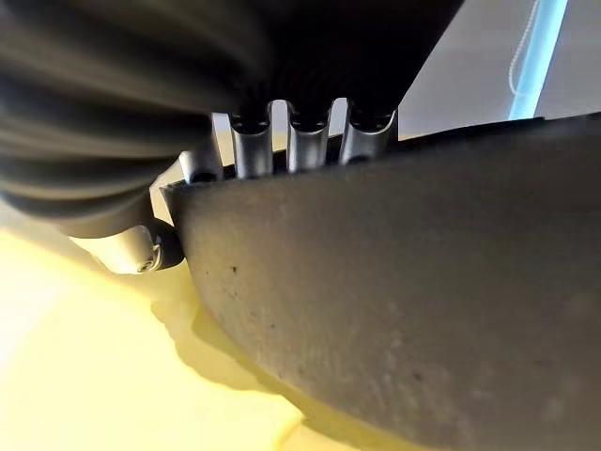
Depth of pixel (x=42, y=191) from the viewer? I'd say 65 millimeters.
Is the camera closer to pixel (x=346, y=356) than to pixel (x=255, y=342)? Yes
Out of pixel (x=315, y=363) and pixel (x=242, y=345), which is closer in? Pixel (x=315, y=363).
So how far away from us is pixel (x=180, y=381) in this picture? That's 138 millimeters.
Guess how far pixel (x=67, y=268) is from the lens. Around 166 millimeters.
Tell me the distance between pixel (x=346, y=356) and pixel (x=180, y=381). Close to 88 millimeters.
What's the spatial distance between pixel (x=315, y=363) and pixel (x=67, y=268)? I'd say 150 millimeters.
